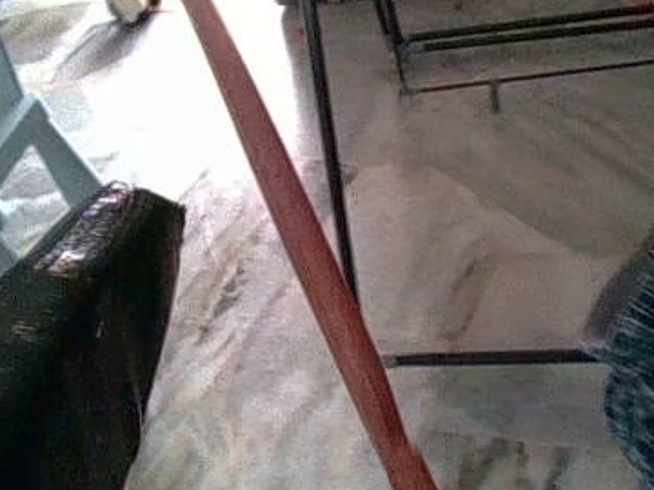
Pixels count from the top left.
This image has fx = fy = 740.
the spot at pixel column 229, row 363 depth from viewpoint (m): 1.071
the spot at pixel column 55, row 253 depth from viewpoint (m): 0.077
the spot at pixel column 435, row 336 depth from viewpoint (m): 1.028
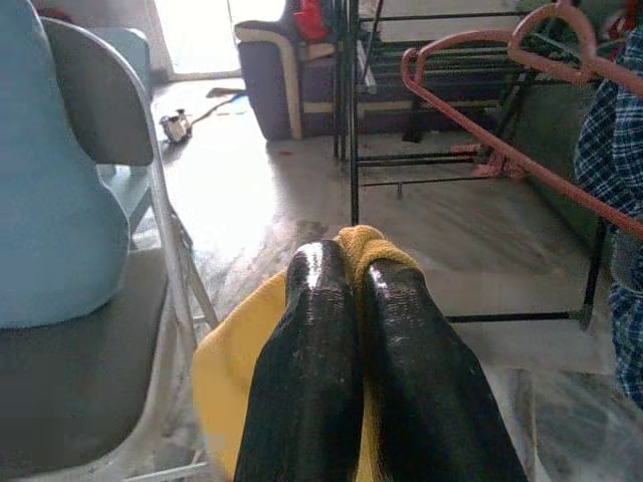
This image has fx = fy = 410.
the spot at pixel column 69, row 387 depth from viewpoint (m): 0.469
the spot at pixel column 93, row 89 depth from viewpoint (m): 0.513
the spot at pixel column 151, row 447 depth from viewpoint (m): 0.443
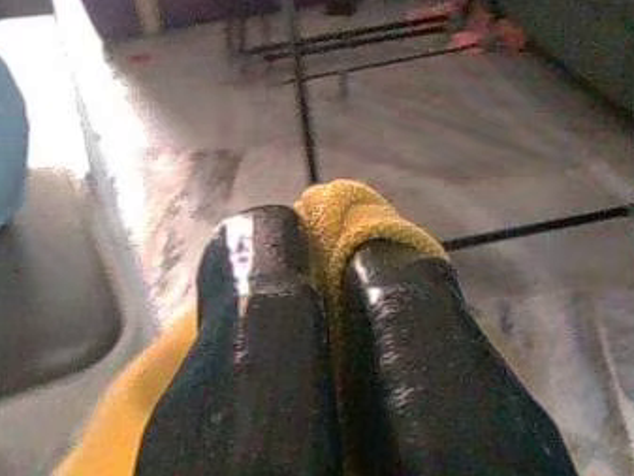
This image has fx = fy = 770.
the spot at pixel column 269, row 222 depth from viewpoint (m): 0.089
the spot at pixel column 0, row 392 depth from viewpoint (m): 0.560
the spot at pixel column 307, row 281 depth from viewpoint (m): 0.078
